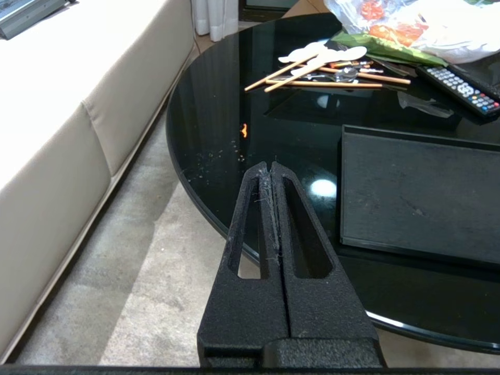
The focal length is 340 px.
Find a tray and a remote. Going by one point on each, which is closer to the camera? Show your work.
Tray: at (458, 201), depth ≈ 49.6 cm
Remote: at (474, 99), depth ≈ 66.4 cm
Depths: 49.6 < 66.4
Closer to the camera: tray
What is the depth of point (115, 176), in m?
1.020
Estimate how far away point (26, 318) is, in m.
0.712
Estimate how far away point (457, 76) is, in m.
0.718
